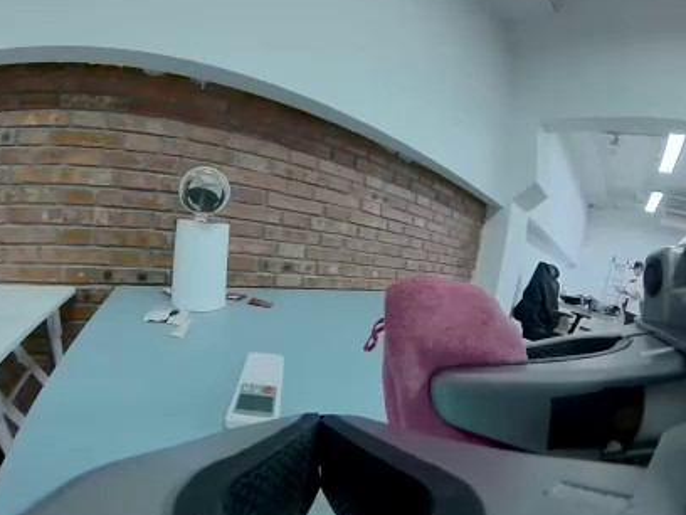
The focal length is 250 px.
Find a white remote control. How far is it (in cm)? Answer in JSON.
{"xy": [256, 398], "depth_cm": 27.1}
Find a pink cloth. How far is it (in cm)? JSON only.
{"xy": [439, 323], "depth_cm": 11.7}
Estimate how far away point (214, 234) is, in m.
0.553
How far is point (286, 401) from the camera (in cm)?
30.8
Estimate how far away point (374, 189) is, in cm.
106.4
